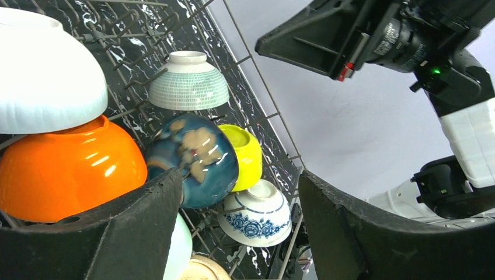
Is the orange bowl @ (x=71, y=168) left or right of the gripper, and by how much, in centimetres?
12.6 centimetres left
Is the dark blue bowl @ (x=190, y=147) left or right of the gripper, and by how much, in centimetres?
5.4 centimetres left
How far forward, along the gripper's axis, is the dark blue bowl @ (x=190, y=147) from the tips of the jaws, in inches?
3.4 inches
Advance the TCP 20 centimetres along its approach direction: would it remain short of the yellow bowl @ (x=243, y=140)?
no
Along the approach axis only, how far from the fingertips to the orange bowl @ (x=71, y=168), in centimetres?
2.2 centimetres
